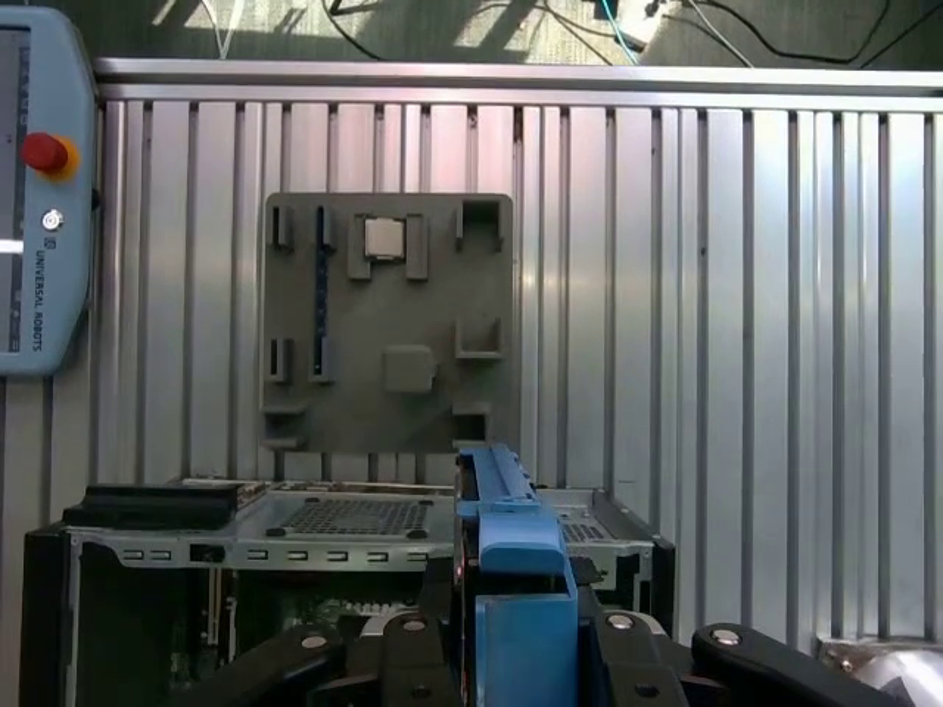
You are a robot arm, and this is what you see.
[INFO] width of the grey tray: 8.3 inches
[INFO] the small square chip breadth: 1.2 inches
[INFO] the small square chip depth: 18.9 inches
[INFO] the grey tray depth value: 19.2 inches
